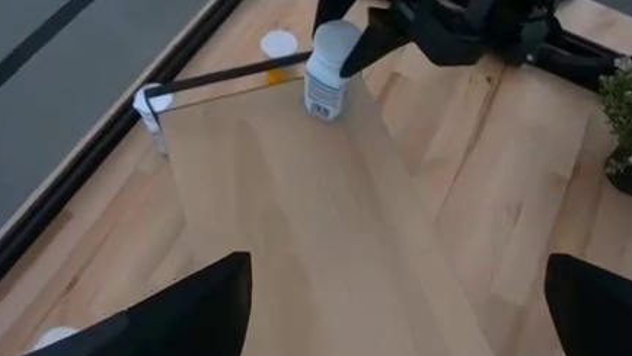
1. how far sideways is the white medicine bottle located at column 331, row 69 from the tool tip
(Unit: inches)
1.5 inches left
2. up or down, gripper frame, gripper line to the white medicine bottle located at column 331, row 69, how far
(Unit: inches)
0.9 inches up
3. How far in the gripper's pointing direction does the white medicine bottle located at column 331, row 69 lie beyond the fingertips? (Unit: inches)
roughly 11.5 inches
